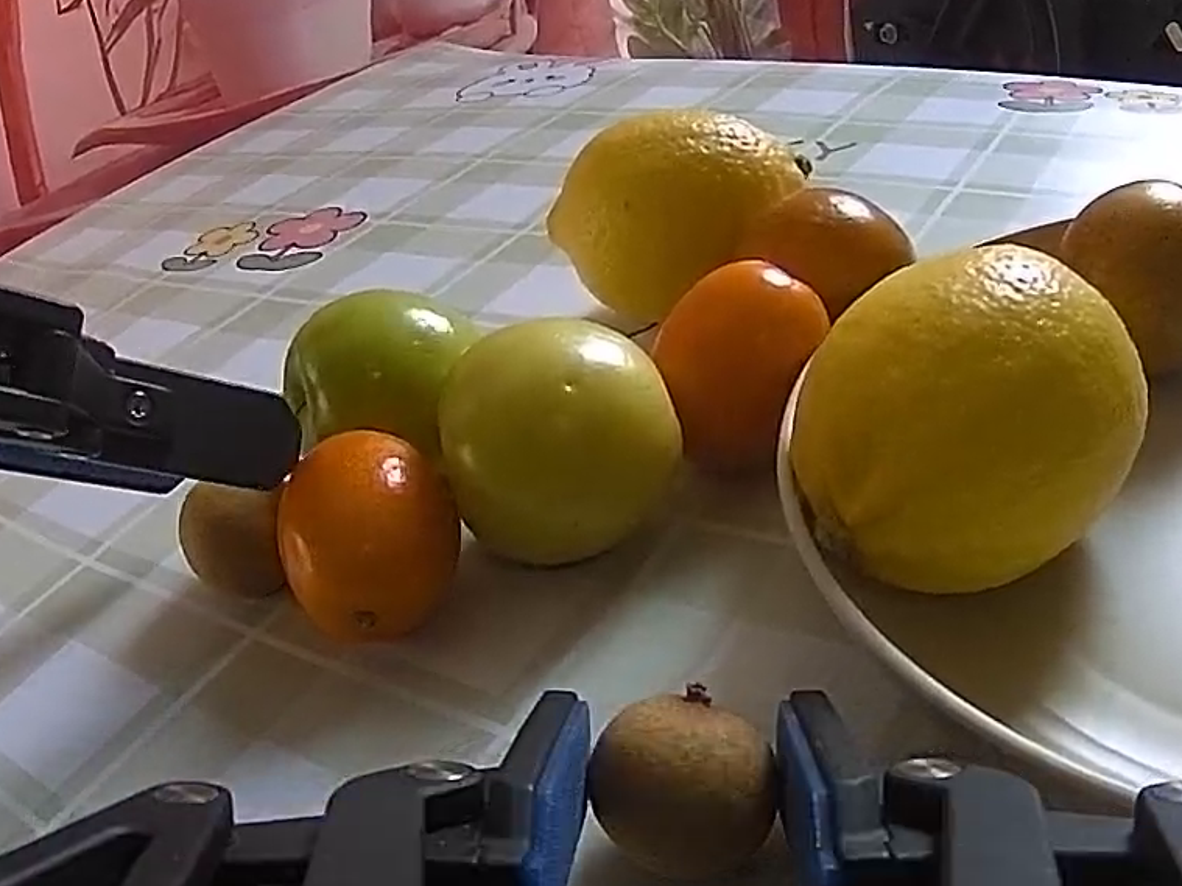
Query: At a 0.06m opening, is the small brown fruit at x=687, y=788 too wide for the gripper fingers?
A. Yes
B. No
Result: B
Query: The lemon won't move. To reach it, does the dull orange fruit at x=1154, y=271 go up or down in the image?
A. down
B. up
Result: A
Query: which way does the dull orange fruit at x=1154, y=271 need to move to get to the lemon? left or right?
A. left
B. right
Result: A
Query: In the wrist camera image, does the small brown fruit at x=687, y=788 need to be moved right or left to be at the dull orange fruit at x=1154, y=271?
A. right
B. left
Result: A
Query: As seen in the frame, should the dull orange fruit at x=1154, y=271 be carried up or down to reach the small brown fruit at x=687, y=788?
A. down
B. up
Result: A
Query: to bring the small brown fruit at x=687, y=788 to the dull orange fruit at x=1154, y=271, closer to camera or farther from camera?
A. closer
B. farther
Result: B
